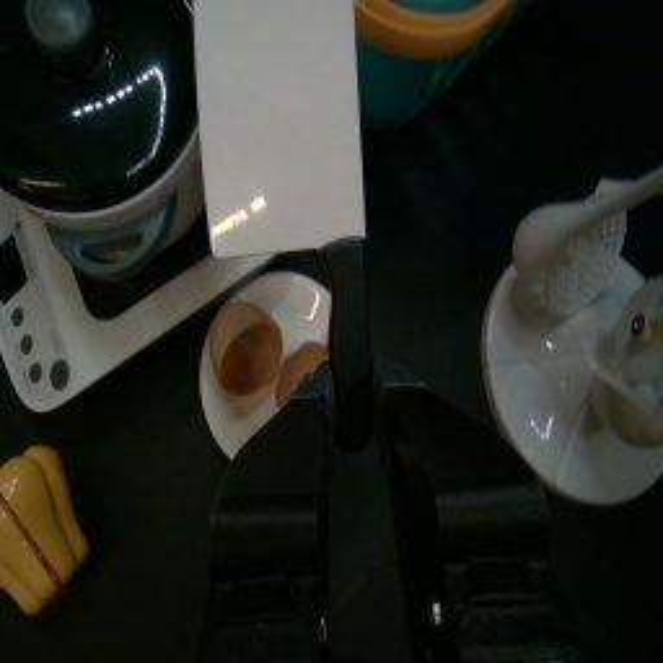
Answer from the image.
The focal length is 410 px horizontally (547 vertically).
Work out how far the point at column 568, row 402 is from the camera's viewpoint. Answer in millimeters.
265 mm
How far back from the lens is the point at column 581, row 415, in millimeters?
264 mm
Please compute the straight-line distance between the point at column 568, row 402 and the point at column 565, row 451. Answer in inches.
0.9 in
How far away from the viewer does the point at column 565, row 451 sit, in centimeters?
26.0 cm
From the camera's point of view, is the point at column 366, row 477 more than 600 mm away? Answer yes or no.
no
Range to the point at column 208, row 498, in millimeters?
245 mm
